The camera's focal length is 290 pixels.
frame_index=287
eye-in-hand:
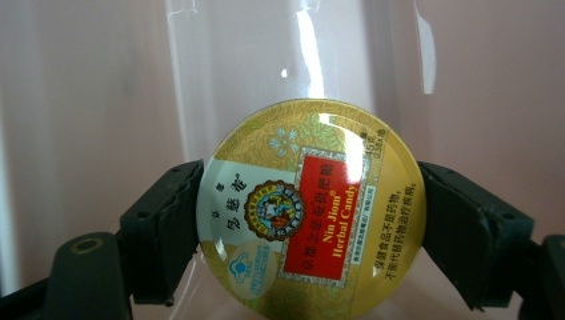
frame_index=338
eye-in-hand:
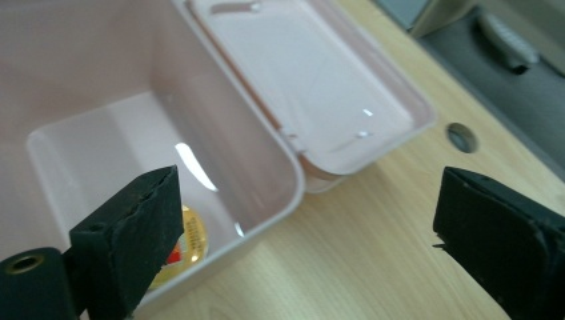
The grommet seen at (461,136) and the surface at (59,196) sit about 47.6 cm from each other.
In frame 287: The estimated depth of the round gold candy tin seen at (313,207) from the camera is 8.3 cm.
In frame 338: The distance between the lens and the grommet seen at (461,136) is 40.4 cm.
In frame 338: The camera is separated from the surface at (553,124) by 145.0 cm.
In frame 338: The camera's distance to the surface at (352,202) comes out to 31.6 cm.
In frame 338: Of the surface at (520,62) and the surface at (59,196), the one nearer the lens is the surface at (59,196).
